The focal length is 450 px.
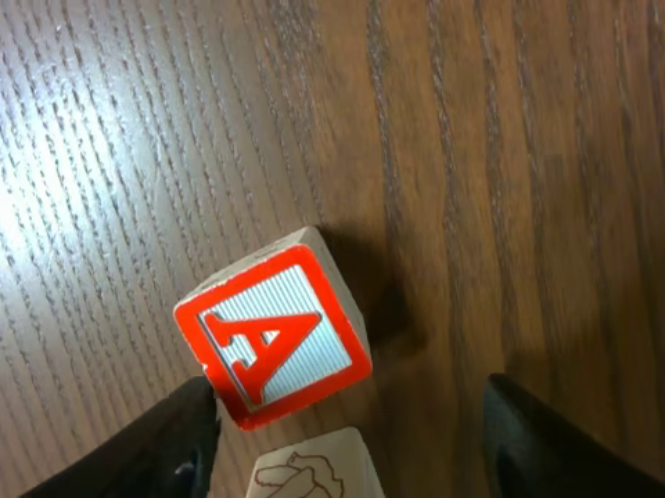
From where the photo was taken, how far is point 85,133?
111 millimetres

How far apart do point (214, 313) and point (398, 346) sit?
54 millimetres

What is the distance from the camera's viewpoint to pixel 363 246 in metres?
0.115

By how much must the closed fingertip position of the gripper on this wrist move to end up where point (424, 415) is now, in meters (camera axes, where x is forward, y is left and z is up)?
(0.027, -0.023, -0.011)

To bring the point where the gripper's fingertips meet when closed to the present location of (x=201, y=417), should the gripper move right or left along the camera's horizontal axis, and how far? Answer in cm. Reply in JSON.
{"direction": "left", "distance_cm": 2.7}

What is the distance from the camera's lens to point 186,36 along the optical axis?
4.23 inches

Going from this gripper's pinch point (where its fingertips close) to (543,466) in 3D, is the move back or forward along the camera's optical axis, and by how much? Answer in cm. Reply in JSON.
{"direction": "back", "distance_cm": 3.2}

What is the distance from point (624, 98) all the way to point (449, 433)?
0.098 metres

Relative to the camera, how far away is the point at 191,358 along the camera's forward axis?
0.120 m

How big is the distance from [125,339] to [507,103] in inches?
4.53

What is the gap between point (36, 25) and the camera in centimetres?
10.7

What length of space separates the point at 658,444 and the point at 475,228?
82mm

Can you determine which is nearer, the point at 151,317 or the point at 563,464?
the point at 563,464

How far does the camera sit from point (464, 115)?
0.109m

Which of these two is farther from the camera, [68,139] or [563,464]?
[68,139]

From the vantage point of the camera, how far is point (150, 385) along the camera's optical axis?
0.121 metres

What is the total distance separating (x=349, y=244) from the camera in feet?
0.376

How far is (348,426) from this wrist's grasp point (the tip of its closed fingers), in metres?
0.031

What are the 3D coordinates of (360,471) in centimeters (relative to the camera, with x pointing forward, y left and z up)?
(10.4, -0.7, -5.1)

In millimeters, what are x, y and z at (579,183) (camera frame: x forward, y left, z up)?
(112, -63, 17)

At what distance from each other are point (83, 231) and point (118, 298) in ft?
0.062

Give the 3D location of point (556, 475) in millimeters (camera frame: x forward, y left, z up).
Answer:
(60, -30, -31)

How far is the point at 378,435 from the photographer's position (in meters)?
0.123

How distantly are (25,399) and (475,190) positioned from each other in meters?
0.132

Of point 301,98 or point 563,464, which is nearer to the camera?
point 563,464
